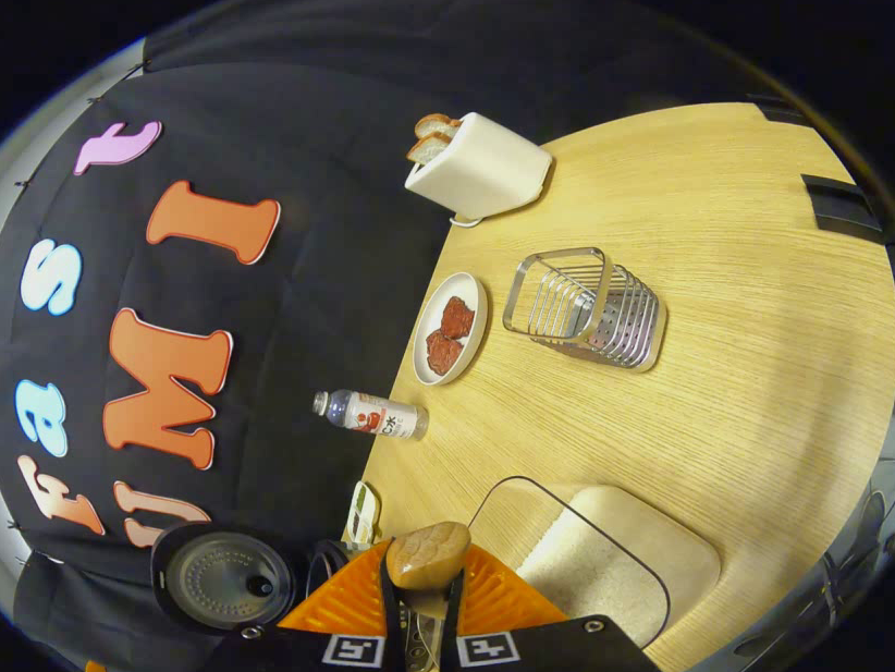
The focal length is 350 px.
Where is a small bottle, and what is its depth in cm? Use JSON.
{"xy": [370, 412], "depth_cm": 51.6}
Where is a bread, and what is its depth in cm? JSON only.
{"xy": [427, 556], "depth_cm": 10.5}
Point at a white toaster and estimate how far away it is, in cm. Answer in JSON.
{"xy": [474, 167], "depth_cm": 33.7}
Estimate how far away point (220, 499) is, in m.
0.736
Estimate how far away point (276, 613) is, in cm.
36.3
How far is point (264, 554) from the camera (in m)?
0.406
